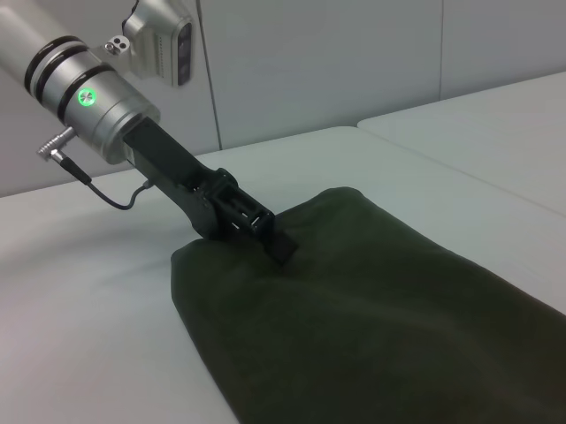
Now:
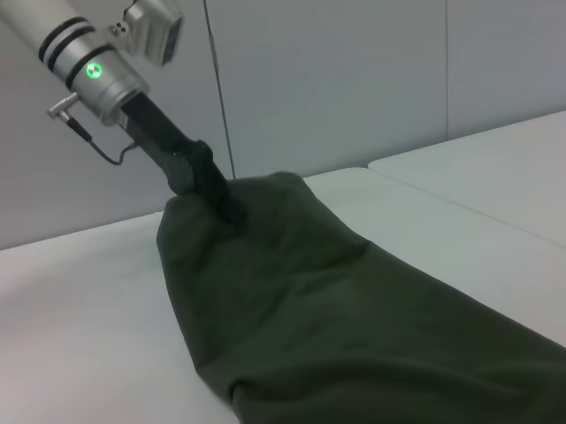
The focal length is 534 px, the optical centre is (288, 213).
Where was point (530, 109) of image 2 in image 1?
[526, 69]
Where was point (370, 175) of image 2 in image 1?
[359, 134]
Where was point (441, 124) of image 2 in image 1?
[435, 82]
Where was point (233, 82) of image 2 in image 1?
[217, 33]
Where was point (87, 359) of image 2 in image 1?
[60, 321]
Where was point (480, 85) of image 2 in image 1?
[476, 42]
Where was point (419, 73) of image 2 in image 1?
[414, 28]
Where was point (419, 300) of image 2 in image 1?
[406, 264]
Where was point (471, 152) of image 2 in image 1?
[465, 112]
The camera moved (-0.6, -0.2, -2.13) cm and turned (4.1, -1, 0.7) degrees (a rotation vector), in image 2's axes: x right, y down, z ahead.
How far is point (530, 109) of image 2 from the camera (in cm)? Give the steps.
In image 1: (526, 69)
Lens distortion: small
Corrected for the turn = (526, 69) rotated by (-4.1, 1, -0.7) degrees = (532, 105)
Parallax in y = 105 − 109 = -4 px, too small to triangulate
Depth ≈ 96.0 cm
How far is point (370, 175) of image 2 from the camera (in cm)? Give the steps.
In image 1: (359, 134)
Lens distortion: small
Corrected for the turn = (359, 134) rotated by (-4.1, 1, -0.7) degrees = (367, 172)
Parallax in x = 367 − 370 = -3 px, too small to triangulate
Depth ≈ 79.5 cm
